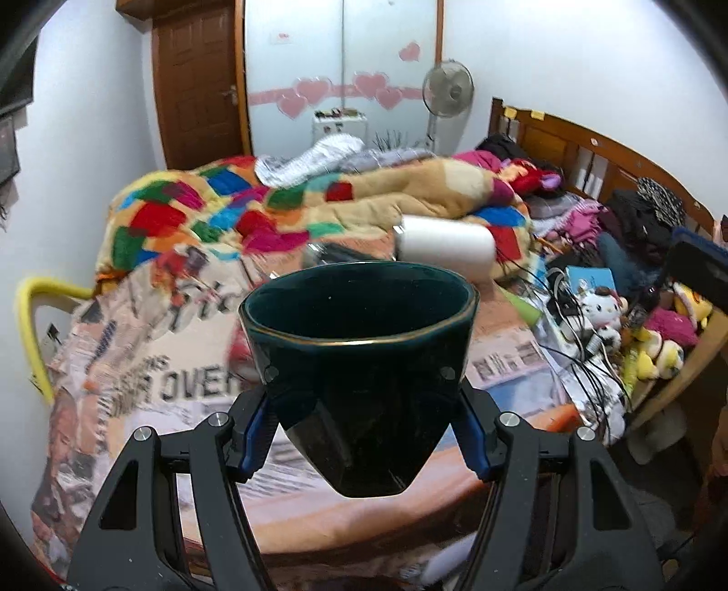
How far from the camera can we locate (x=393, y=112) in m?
1.871

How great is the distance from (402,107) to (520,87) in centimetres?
102.6

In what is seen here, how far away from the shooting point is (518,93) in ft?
3.634

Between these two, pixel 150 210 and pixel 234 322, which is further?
pixel 150 210

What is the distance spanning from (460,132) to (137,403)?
2.280 m

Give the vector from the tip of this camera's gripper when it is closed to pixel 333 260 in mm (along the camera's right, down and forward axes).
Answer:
(-37, -74, 204)

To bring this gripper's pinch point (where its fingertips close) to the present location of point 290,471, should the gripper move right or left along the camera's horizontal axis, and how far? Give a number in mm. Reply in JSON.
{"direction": "left", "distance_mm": 68}

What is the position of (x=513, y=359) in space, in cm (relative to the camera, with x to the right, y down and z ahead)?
(18.3, 8.1, 30.2)

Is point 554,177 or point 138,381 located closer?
point 138,381

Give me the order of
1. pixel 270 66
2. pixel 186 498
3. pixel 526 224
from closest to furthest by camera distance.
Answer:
pixel 186 498 → pixel 526 224 → pixel 270 66

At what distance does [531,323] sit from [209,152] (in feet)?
9.239

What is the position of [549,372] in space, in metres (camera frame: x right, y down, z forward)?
(0.231, 0.098, 0.284)

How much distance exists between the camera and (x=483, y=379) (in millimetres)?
286

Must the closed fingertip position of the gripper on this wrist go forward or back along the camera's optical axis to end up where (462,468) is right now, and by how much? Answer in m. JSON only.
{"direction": "forward", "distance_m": 0.085}

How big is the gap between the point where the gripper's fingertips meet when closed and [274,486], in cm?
17.8

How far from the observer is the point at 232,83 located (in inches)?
69.22

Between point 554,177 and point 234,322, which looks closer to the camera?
point 234,322

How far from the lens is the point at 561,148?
3.138ft

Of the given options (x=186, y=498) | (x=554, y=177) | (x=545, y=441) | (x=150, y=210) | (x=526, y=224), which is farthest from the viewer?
(x=554, y=177)

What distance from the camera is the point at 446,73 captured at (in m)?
1.311

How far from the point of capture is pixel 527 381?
0.916ft

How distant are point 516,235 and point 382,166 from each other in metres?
0.440

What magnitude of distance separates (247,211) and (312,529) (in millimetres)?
730

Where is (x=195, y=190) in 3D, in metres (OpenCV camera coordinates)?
(-0.555, -0.337, 0.753)

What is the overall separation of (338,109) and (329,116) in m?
0.133

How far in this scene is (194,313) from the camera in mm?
351

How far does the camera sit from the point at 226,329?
1.088 ft
